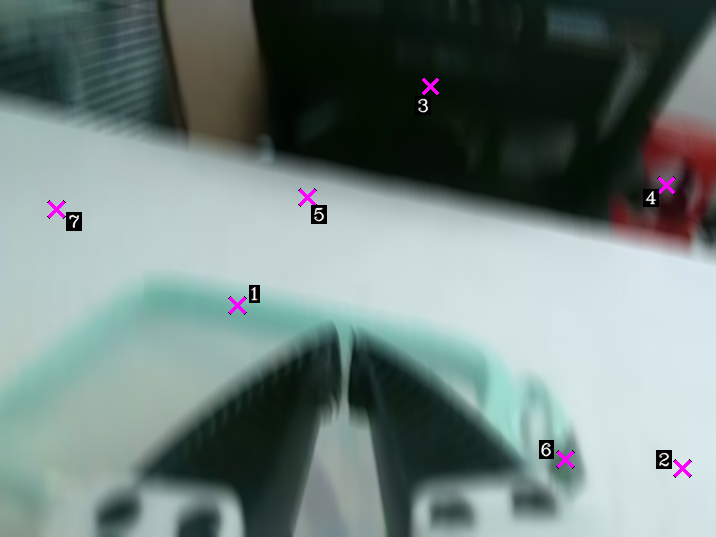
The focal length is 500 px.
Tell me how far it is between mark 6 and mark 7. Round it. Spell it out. Thirty-seven centimetres.
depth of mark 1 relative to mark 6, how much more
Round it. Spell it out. Five centimetres.
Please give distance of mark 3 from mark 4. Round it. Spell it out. One hundred forty-two centimetres.
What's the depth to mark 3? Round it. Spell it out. Fifty-two centimetres.
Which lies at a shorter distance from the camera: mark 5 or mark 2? Mark 2.
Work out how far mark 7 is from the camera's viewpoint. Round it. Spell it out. Thirty-seven centimetres.
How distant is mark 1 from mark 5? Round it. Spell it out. Fifteen centimetres.
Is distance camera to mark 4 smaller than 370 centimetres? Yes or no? Yes.
